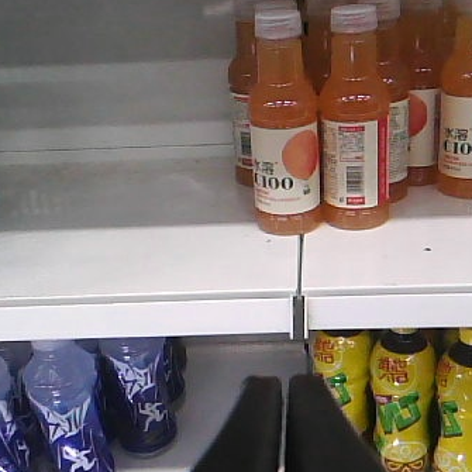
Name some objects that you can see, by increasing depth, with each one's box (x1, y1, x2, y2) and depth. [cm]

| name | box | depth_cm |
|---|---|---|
| amber bottle white cap | [331, 4, 378, 34] | 58.5 |
| orange sauce bottle | [249, 8, 321, 235] | 60.2 |
| orange sauce bottle | [320, 4, 390, 230] | 60.5 |
| yellow bottle | [313, 330, 372, 437] | 72.9 |
| dark blue bottle | [100, 338, 176, 457] | 77.9 |

